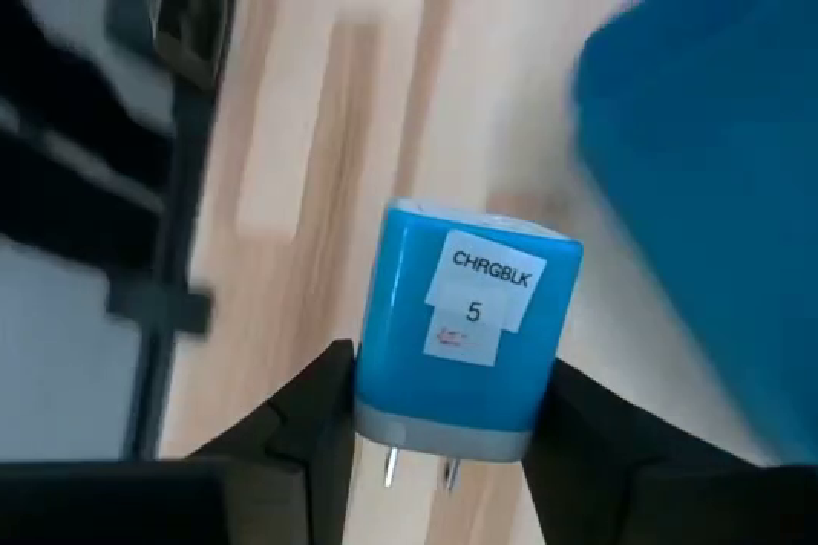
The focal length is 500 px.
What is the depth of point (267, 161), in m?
0.243
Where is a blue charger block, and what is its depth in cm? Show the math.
Pixel: (474, 270)
Opposite edges: (366, 315), (553, 352)
Size in pixels = sqrt((553 - 366)**2 + (352 - 315)**2) = 191 px
Actual size ~ 3.1 cm
Distance from the camera = focal length * actual size / size in pixels = 500 * 3.1 / 191 = 8.1 cm
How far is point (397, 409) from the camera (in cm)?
8.1
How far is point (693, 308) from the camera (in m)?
0.201
